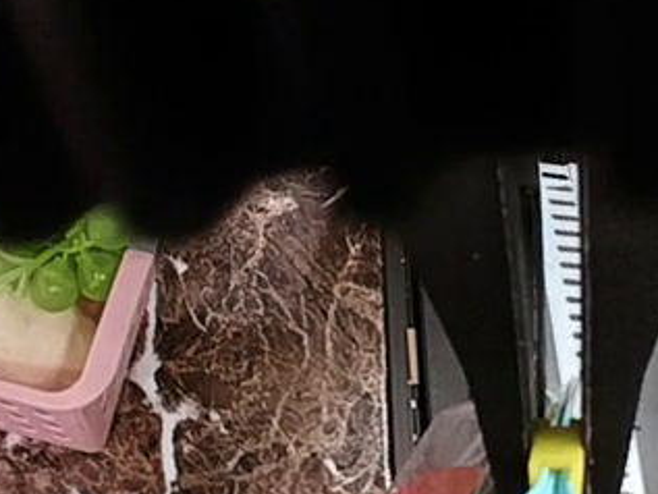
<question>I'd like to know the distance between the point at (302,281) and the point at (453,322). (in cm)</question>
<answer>25.9</answer>
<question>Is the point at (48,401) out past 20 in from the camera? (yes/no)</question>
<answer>No</answer>
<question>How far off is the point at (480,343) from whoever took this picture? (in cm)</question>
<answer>9.5</answer>
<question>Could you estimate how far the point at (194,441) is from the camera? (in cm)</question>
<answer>30.0</answer>
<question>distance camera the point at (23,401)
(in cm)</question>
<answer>21.5</answer>
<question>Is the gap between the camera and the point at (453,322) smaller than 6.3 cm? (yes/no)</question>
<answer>No</answer>
